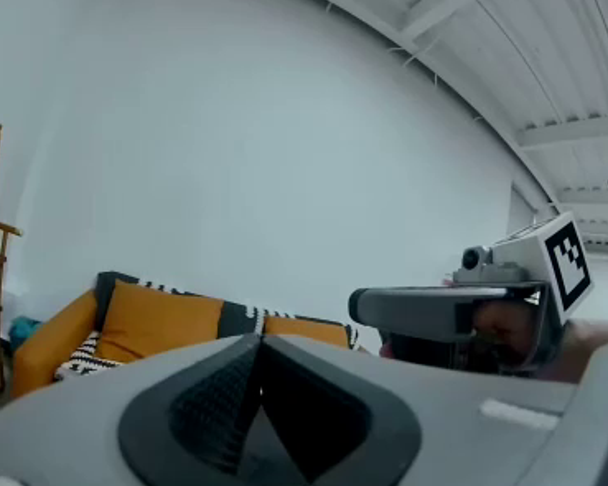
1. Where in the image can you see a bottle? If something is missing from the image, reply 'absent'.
absent
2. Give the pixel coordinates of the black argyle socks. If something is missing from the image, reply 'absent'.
absent
3. Find the real distance, not the image one, between the point at 208,259 and the sofa seen at 51,351. If something is missing from the image, reply 'absent'.
0.83 meters
